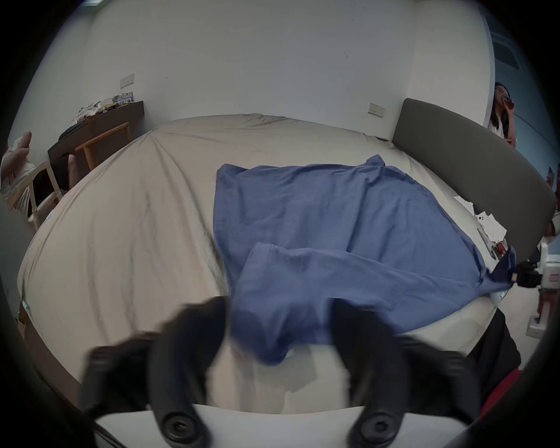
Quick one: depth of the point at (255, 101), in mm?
1018
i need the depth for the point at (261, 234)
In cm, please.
22.1
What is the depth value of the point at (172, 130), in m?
0.694
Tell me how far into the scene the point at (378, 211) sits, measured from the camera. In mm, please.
296
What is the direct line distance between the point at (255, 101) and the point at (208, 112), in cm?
38.2
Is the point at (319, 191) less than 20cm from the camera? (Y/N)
N
